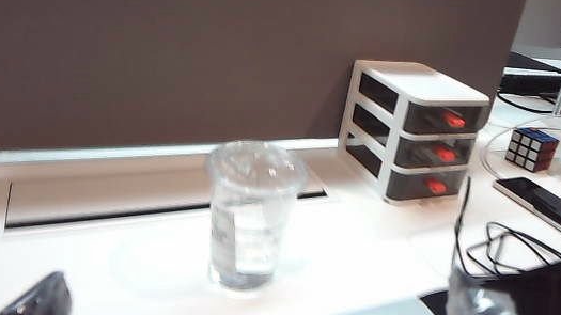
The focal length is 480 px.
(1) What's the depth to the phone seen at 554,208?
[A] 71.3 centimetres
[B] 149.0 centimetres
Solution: [A]
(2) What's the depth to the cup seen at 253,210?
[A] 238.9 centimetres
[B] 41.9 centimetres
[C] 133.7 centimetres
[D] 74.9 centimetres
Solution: [B]
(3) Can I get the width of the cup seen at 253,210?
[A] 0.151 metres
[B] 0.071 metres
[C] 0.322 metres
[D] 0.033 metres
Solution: [B]
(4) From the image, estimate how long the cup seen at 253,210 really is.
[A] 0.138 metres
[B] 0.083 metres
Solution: [A]
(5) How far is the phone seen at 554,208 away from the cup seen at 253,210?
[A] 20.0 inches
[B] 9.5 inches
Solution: [A]
